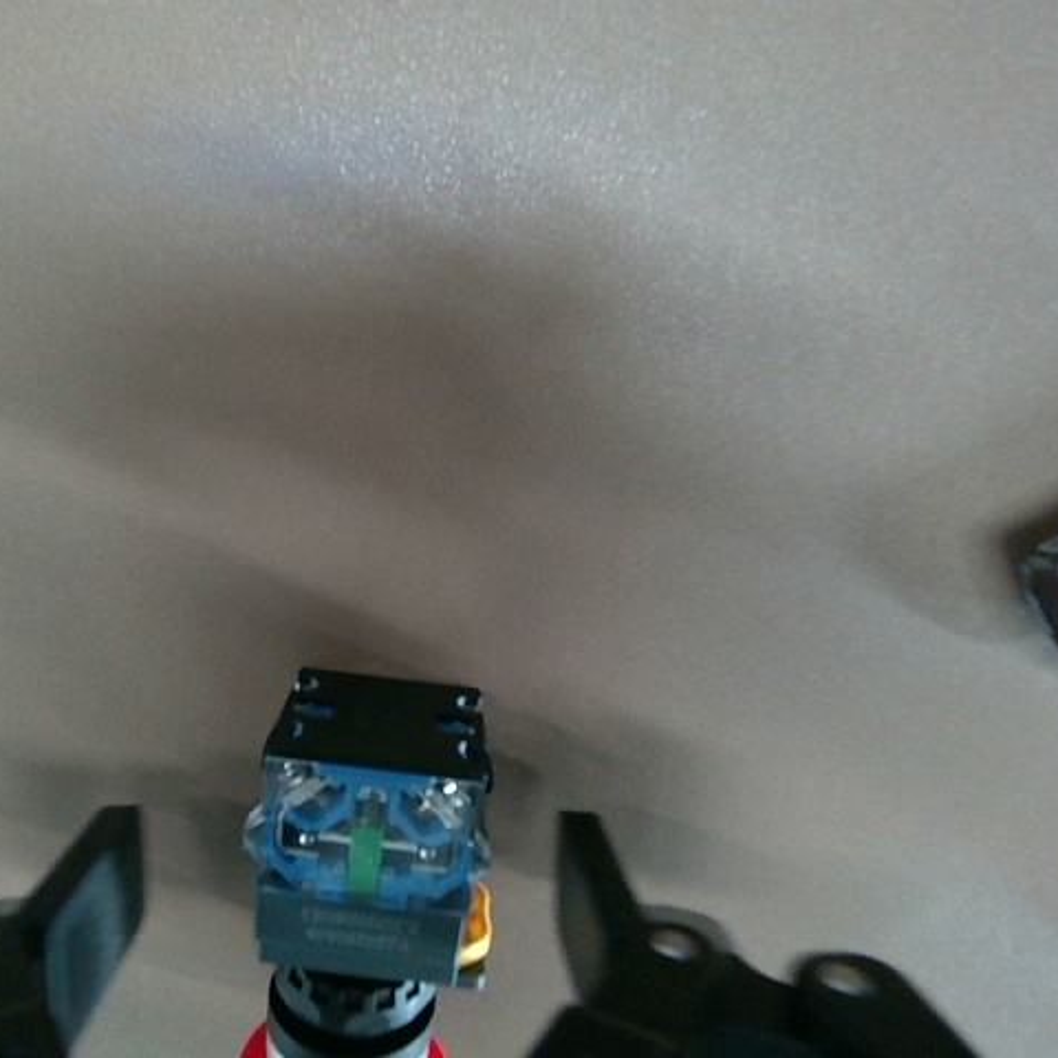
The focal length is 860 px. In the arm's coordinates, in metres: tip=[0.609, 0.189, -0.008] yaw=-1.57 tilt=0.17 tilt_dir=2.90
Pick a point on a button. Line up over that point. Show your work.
Button: pixel (364, 849)
Where the gripper would land: (357, 842)
Error right in the image ≈ 0.004 m
Error up in the image ≈ 0.022 m
Image right, in the arm's axes = (cos(yaw), sin(yaw)) = (cos(-1.57), sin(-1.57)) = (0.001, -1.000)
Image up, in the arm's axes = (-sin(yaw), cos(yaw)) = (1.000, 0.001)
Move = error right * image right + error up * image up = 0.004 * (0.001, -1.000) + 0.022 * (1.000, 0.001) = (0.022, -0.004) m
Target = tip + move = (0.609, 0.189) + (0.022, -0.004) = (0.631, 0.185) m
Distance to move = sqrt(0.022^2 + (-0.004)^2) = 0.022 m
Lined up already (within 0.02 m)? 0.022 >= 0.02, so no
